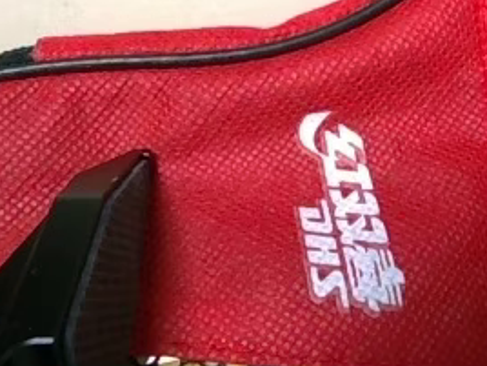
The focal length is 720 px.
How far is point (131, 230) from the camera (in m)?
0.105
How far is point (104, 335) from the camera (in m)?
0.090
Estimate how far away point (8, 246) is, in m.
0.116
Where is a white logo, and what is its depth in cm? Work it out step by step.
Position in the image: (353, 268)
Endpoints: (305, 117), (366, 312)
Size in the image = sqrt((366 - 305)**2 + (312 - 117)**2) = 204 px
Physical size ~ 3.4 cm
Distance = focal length * physical size / size in the image = 720 * 3.4 / 204 = 12.0 cm
